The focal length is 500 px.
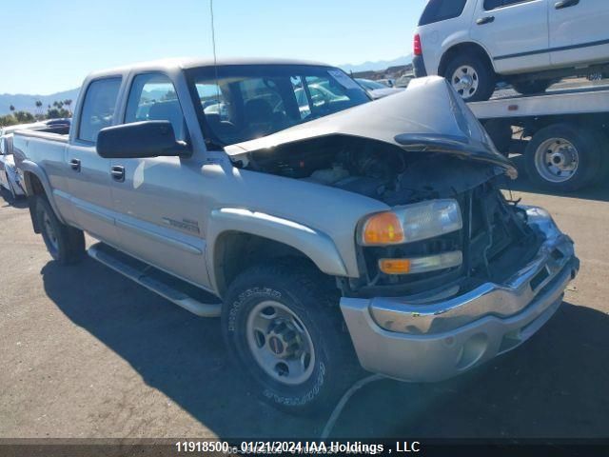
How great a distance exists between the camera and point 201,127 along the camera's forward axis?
3203mm

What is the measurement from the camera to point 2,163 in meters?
10.2

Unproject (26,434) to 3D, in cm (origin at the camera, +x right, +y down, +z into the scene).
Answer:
(-164, 121, 296)

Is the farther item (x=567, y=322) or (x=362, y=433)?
(x=567, y=322)

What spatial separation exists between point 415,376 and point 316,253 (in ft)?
2.43

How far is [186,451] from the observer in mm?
2689

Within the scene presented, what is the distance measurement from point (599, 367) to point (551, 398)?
471 millimetres

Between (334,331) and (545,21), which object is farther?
(545,21)

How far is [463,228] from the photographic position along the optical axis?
8.77 feet

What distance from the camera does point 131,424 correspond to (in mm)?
2938

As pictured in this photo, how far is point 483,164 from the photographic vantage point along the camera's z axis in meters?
2.91

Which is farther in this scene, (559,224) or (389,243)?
(559,224)

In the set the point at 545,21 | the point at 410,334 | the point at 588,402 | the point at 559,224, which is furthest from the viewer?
the point at 545,21

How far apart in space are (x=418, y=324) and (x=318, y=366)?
631 mm

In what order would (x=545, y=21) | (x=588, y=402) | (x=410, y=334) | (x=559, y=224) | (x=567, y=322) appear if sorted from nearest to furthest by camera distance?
(x=410, y=334) < (x=588, y=402) < (x=567, y=322) < (x=559, y=224) < (x=545, y=21)

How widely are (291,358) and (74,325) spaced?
2.36 meters

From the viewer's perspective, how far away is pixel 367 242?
236cm

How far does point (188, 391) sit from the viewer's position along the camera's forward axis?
10.5 ft

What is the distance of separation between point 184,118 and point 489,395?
254 centimetres

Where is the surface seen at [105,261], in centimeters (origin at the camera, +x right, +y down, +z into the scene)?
(-179, 29, 450)

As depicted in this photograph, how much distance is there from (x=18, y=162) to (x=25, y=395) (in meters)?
3.39

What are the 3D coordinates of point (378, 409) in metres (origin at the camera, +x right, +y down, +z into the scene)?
(0.42, 1.03, 2.85)

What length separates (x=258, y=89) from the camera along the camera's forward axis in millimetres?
3674
